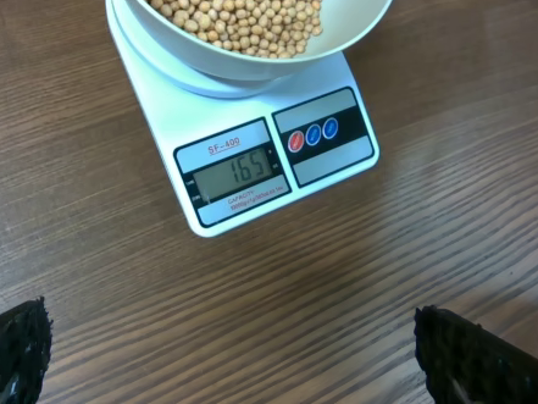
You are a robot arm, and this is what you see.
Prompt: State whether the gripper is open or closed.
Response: The gripper is open.

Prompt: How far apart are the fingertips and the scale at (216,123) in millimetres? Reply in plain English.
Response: Something like 182 mm.

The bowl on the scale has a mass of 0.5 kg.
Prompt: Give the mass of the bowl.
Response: The bowl has a mass of 0.5 kg.

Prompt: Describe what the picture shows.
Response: A white bowl of round, beige beans or chickpeas sits on a white digital kitchen scale on a brown wood-grain surface, with two black gripper fingers at the lower edges of the view.

